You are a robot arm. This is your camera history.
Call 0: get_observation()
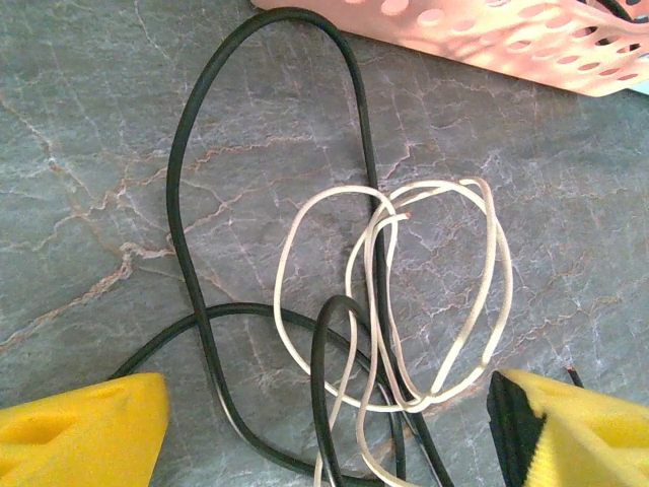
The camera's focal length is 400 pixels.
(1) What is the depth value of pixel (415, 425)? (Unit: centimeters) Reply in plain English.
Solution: It's about 13.9 cm away.
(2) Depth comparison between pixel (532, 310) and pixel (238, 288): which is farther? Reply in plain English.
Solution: Pixel (532, 310), it's more distant.
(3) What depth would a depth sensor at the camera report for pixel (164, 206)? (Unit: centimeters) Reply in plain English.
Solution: Approximately 11.3 cm.
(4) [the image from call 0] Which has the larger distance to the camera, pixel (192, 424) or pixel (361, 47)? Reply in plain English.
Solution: Pixel (361, 47), it's more distant.
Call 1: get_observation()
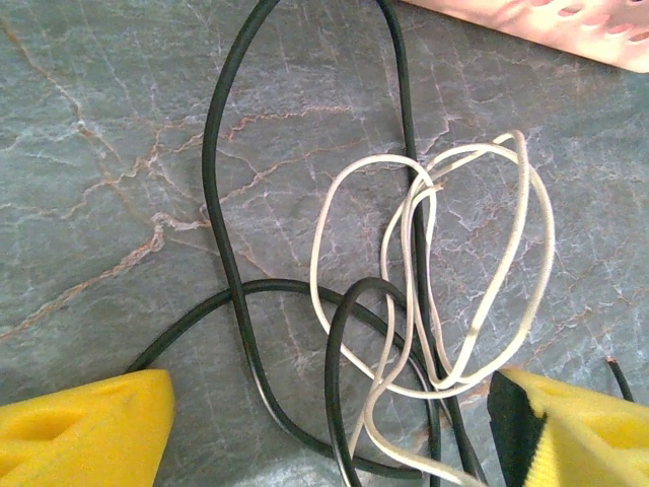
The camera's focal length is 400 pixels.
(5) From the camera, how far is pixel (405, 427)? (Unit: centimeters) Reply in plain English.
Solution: 12.6 cm.
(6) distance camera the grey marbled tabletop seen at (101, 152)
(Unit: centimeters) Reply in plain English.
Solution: Somewhere near 9.7 cm.
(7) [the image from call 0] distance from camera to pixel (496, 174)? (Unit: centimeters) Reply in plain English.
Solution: 17.5 cm or so.
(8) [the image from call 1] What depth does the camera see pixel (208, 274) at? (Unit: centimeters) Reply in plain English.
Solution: Looks like 10.5 cm.
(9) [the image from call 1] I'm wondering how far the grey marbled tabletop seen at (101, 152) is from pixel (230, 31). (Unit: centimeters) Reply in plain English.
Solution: Somewhere around 5.0 cm.
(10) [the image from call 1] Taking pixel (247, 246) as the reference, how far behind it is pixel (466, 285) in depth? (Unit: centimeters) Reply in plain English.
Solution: Estimated 3.2 cm.
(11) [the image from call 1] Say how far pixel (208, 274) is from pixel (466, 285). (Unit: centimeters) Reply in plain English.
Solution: Roughly 9.0 cm.
